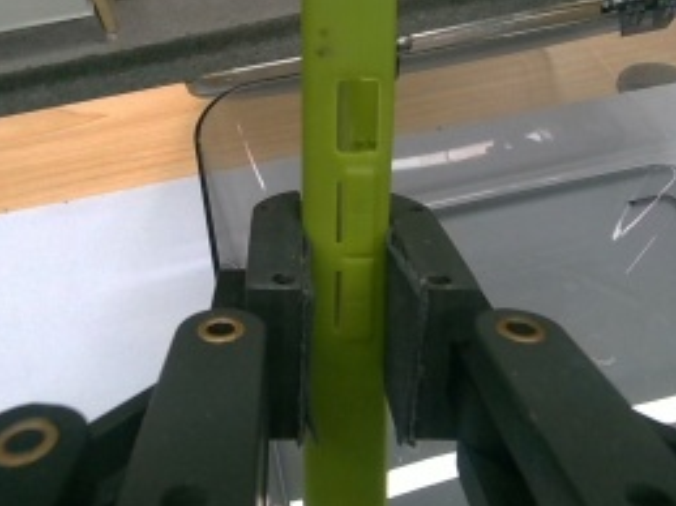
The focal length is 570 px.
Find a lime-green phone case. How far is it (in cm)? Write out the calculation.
Position in the image: (351, 220)
Edge pixels: (302, 207), (391, 209)
Apparent size = sqrt((391 - 302)^2 + (209 - 207)^2) = 89 px
Physical size: about 1.4 cm
Depth = focal length * physical size / apparent size = 570 * 1.4 / 89 = 9.0 cm
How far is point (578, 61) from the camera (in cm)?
21.4
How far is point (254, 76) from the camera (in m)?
0.196
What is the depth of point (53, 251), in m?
0.277
